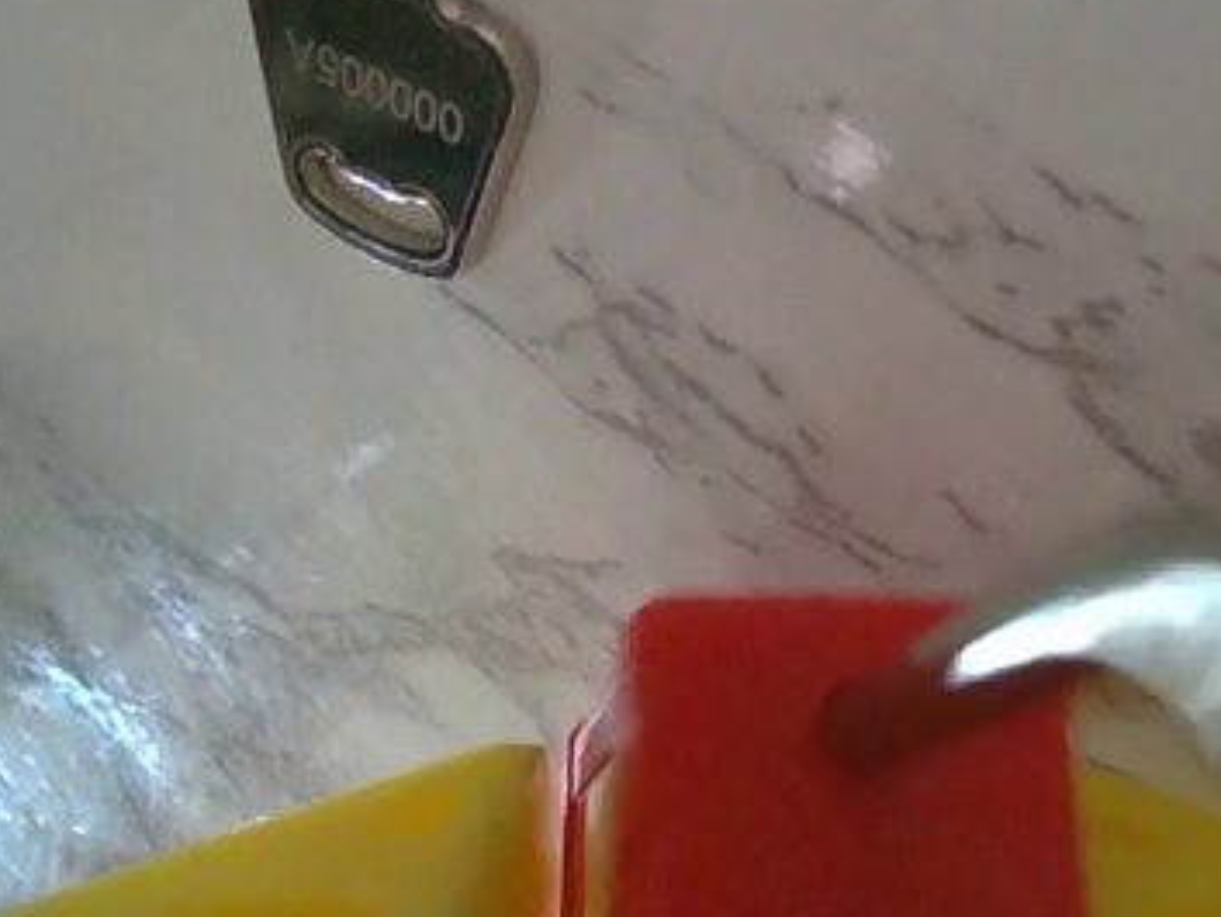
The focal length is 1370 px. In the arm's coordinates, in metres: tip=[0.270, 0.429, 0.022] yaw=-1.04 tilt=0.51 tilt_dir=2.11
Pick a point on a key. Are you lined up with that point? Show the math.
Key: pixel (396, 81)
Where the gripper would land: (831, 724)
Offset right in the image ≈ -0.034 m
Offset up in the image ≈ 0.045 m
Image right, in the arm's axes = (cos(yaw), sin(yaw)) = (cos(-1.04), sin(-1.04)) = (0.506, -0.862)
Image up, in the arm's axes = (-sin(yaw), cos(yaw)) = (0.862, 0.506)
Move = offset right · image right + offset up · image up = -0.034 · (0.506, -0.862) + 0.045 · (0.862, 0.506) = (0.022, 0.052) m
Goal = tip + move = (0.270, 0.429) + (0.022, 0.052) = (0.292, 0.481) m
Length of the move = √(0.022² + 0.052²) = 0.056 m
Lined up (within 0.02 m)? 0.056 ≥ 0.02, so no
